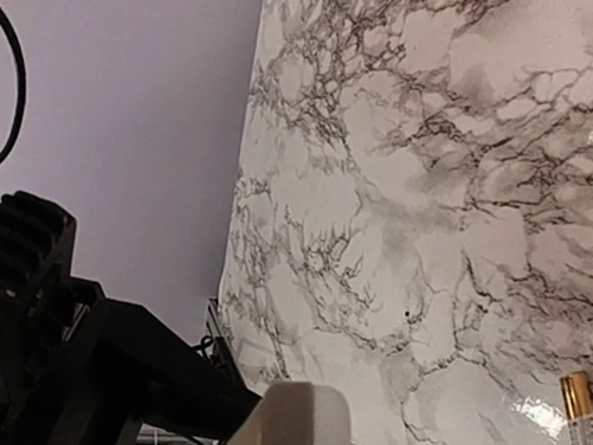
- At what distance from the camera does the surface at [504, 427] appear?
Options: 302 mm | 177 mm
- 177 mm
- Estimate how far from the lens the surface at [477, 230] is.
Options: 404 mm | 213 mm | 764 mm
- 213 mm
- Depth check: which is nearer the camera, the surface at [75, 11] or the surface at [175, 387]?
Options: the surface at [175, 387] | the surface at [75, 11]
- the surface at [175, 387]
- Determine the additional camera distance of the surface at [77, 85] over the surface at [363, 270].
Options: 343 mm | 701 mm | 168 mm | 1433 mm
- 343 mm
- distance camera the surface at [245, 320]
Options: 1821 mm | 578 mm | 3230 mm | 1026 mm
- 578 mm
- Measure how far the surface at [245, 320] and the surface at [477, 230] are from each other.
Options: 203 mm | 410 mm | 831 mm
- 410 mm
